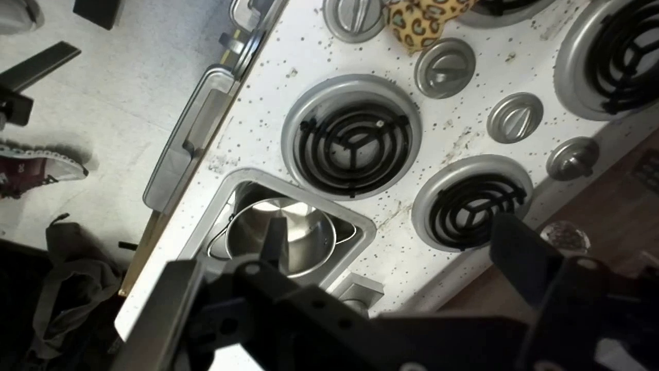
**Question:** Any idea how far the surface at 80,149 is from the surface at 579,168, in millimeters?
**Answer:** Approximately 1103 mm.

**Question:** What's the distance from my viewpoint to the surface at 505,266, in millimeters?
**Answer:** Roughly 152 mm.

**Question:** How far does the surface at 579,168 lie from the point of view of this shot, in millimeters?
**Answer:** Roughly 401 mm.

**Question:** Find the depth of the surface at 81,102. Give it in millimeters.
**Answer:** About 931 mm.

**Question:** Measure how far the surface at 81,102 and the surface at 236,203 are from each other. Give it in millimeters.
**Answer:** That's roughly 761 mm.

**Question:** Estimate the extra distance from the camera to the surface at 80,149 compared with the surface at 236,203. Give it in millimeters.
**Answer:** The surface at 80,149 is farther by 589 mm.

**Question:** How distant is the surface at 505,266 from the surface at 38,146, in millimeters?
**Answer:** About 1181 mm.

